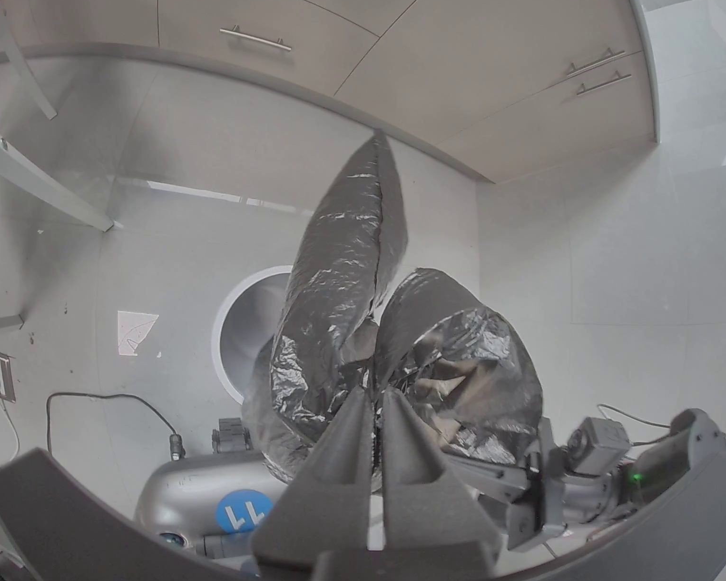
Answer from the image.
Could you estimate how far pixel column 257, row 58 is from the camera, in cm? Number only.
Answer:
37.9
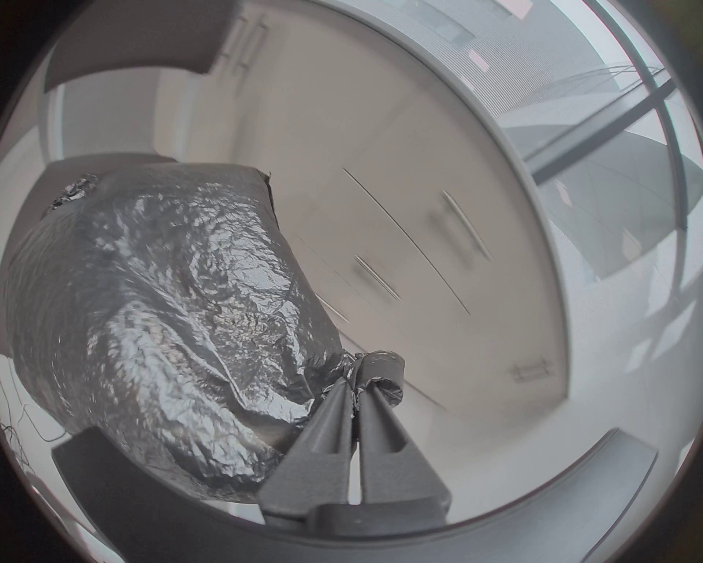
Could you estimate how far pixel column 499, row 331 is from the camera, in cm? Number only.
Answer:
41.5
